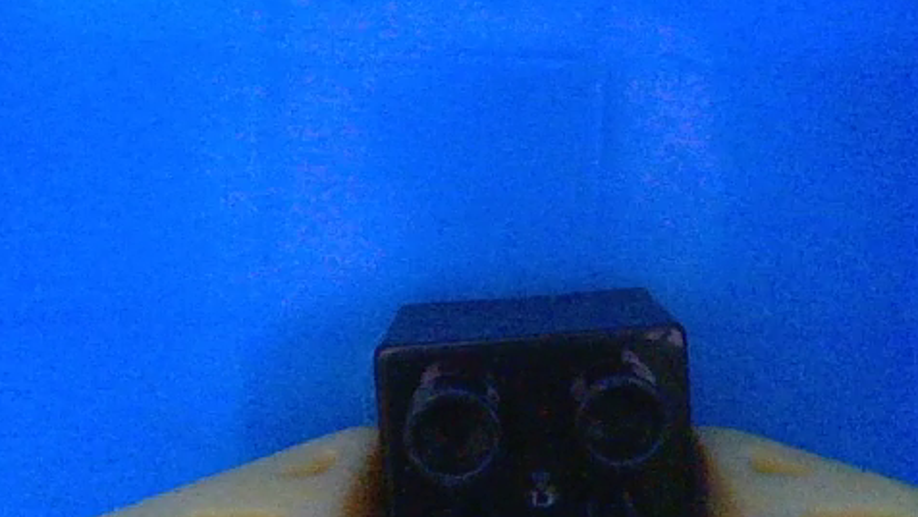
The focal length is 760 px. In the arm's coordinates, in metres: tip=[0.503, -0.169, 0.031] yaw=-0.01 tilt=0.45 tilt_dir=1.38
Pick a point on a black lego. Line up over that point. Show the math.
Black lego: pixel (535, 460)
Going straight down, the gripper lands at: (539, 468)
Gap right in the picture ≈ -0.002 m
Gap up in the picture ≈ 0.007 m
Picture right, in the arm's axes = (cos(yaw), sin(yaw)) = (cos(-0.01), sin(-0.01)) = (1.000, -0.010)
Picture up, in the arm's axes = (-sin(yaw), cos(yaw)) = (0.010, 1.000)
Move = gap right · picture right + gap up · picture up = -0.002 · (1.000, -0.010) + 0.007 · (0.010, 1.000) = (-0.002, 0.007) m
New position = tip + move = (0.503, -0.169) + (-0.002, 0.007) = (0.501, -0.162) m
Length of the move = √((-0.002)² + 0.007²) = 0.007 m
Lined up to begin with (within 0.02 m)? 0.007 < 0.02, so yes
